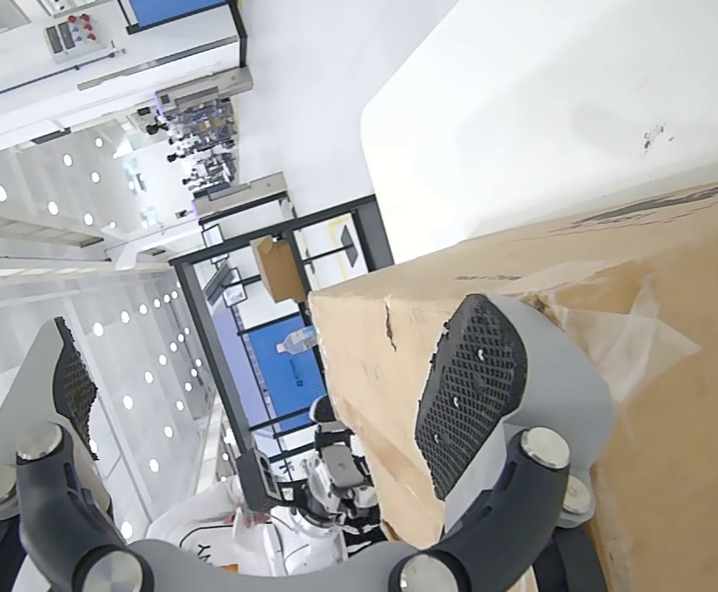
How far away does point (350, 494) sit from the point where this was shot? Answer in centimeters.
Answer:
around 47.9 centimeters
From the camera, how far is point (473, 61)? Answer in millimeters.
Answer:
around 308 millimeters
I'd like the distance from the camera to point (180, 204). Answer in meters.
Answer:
around 5.563 meters
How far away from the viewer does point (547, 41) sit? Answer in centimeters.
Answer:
around 24.4 centimeters
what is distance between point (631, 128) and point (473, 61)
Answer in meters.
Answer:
around 0.135 meters
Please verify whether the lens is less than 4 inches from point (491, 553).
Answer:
yes
